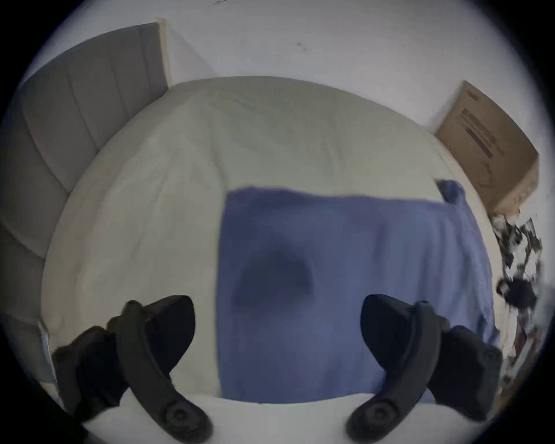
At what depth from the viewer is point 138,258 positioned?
5.06 inches

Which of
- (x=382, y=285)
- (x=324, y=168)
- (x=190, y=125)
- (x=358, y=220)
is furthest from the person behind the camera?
(x=190, y=125)

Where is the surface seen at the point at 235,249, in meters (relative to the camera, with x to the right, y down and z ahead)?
(-0.040, 0.025, 0.150)

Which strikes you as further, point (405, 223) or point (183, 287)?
point (405, 223)

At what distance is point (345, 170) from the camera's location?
0.725 ft

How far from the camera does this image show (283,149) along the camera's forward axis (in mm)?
226

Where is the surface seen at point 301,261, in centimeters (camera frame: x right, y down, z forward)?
(2.2, 3.7, 15.0)

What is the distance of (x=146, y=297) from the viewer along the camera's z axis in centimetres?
11.3

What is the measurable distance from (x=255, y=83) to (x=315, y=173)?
1.468ft

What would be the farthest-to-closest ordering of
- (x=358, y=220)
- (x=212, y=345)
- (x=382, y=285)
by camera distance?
1. (x=358, y=220)
2. (x=382, y=285)
3. (x=212, y=345)

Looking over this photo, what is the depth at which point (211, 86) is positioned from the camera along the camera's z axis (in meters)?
0.38

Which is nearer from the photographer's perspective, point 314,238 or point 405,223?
point 314,238

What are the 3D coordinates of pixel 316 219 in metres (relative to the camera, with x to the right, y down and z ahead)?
(0.042, -0.004, 0.174)

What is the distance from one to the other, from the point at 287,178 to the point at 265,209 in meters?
0.05

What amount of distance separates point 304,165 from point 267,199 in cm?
7.9

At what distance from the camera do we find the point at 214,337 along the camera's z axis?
0.11 metres

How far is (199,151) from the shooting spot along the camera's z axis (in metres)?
0.21

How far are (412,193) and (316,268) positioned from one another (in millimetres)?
238

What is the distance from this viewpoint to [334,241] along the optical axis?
0.536 feet

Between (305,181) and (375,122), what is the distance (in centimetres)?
37.4

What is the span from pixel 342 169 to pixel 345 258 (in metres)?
0.13

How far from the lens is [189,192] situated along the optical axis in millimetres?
173

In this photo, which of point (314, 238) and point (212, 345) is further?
point (314, 238)
